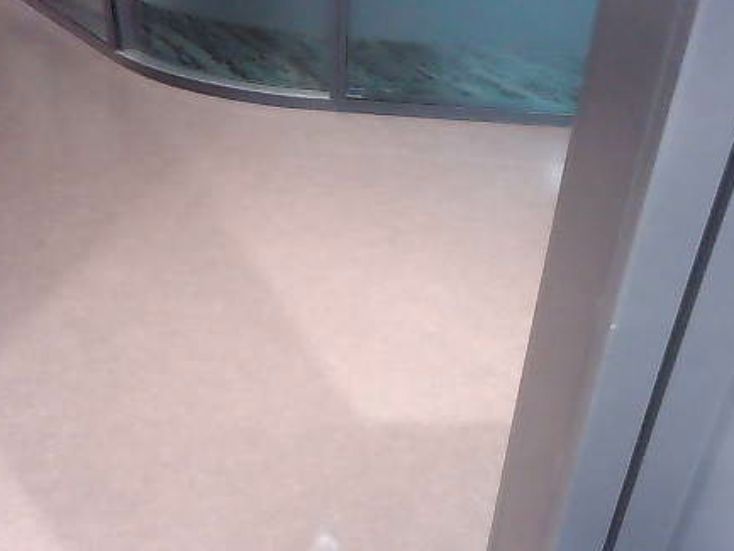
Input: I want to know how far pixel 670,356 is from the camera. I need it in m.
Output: 0.267 meters
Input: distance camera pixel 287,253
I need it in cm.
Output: 187.3 centimeters
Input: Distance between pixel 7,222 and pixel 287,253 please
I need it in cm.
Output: 67.3 centimeters
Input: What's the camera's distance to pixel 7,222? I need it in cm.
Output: 193.3 centimeters
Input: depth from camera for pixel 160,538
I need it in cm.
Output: 118.0 centimeters
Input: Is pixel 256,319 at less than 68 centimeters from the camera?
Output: Nope
